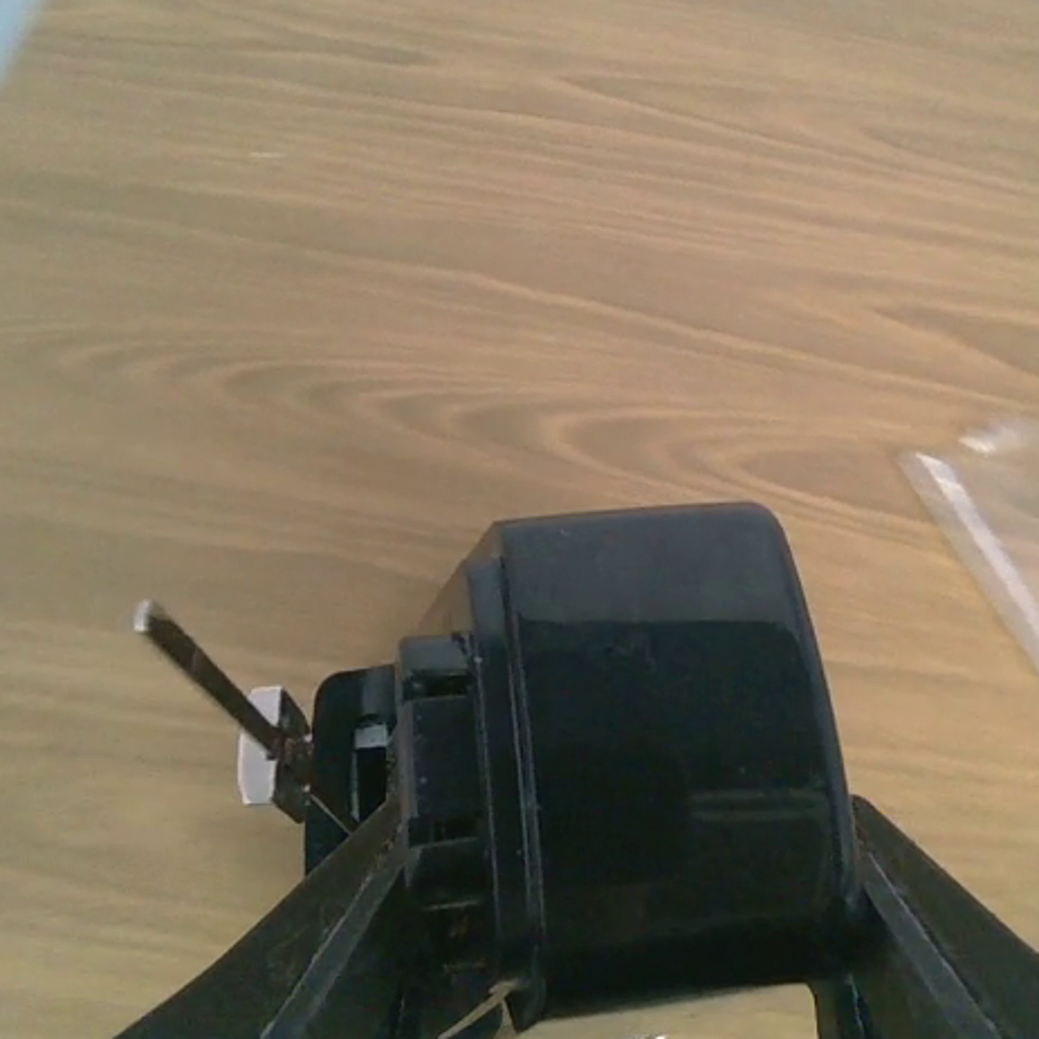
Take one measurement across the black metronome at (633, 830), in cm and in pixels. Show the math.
Real size ≈ 4.6 cm
Edges: (633, 510), (633, 1006)
Size in the image = 1006 − 510 = 496 px
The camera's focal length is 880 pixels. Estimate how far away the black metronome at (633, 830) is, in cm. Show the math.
Distance from the camera = focal length × real size ÷ size in the image = 880 × 4.6 ÷ 496 = 8.2 cm
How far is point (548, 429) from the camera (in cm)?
29.8
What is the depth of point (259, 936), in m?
0.063
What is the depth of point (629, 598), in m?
0.086
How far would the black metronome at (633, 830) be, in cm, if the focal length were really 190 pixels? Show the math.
Distance from the camera = focal length × real size ÷ size in the image = 190 × 4.6 ÷ 496 = 1.8 cm
